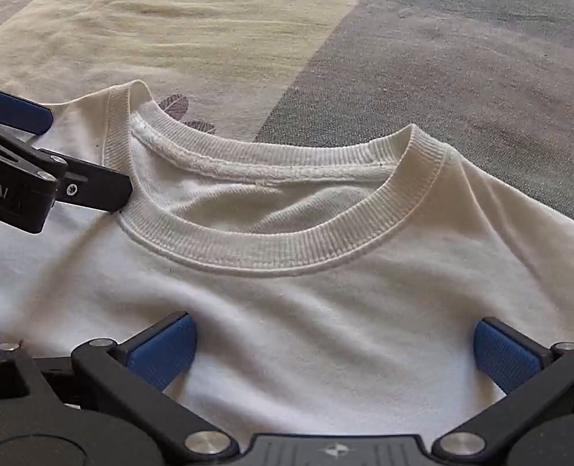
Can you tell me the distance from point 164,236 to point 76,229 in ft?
0.151

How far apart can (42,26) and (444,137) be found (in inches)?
13.58

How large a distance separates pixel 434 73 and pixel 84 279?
0.664ft

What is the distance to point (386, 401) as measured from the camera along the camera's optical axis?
12.6 cm

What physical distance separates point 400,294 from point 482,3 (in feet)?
0.826

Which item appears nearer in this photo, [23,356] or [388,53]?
[23,356]

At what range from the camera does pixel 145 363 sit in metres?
0.103

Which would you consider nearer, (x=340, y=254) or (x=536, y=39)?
(x=340, y=254)

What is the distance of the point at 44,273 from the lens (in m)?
0.167

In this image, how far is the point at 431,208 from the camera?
0.160m

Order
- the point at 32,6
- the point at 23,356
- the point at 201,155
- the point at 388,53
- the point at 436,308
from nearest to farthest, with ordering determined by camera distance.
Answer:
the point at 23,356, the point at 436,308, the point at 201,155, the point at 388,53, the point at 32,6

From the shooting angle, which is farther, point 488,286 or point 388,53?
point 388,53

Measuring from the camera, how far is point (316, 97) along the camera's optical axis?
21.1 cm

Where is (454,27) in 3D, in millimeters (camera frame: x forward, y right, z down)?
(244, 107, -135)

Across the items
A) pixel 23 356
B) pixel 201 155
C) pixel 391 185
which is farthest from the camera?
pixel 201 155

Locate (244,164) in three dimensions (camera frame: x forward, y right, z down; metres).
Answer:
(0.188, -0.019, -0.030)

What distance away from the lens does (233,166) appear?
0.617ft

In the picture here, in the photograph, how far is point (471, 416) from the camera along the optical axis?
0.392 feet

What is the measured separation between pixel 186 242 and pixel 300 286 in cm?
5.0

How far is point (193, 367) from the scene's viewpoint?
0.139 m

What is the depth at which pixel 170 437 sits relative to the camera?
61 mm

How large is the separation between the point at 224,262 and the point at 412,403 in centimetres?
8.4

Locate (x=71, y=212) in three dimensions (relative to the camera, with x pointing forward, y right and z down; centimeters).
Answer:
(18.5, -10.2, -0.9)
